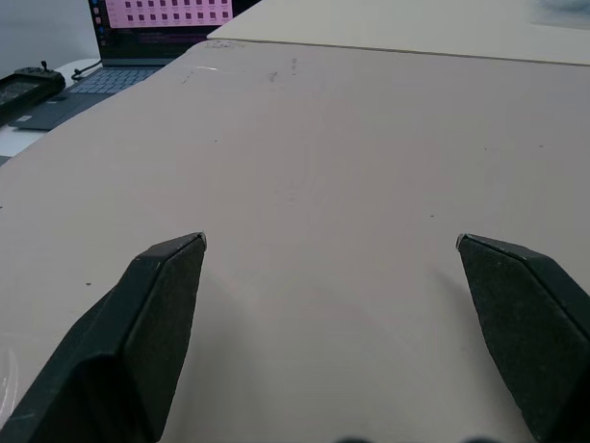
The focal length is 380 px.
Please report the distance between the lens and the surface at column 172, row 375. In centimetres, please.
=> 7.8
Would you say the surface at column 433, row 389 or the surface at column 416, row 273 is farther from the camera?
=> surface at column 416, row 273
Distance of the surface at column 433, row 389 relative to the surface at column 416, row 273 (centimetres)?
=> 3.8
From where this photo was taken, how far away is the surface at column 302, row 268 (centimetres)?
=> 12.3
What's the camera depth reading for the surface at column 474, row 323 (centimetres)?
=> 10.4
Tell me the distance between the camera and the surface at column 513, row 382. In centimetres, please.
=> 7.6
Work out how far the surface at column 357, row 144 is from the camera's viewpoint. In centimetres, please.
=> 18.2
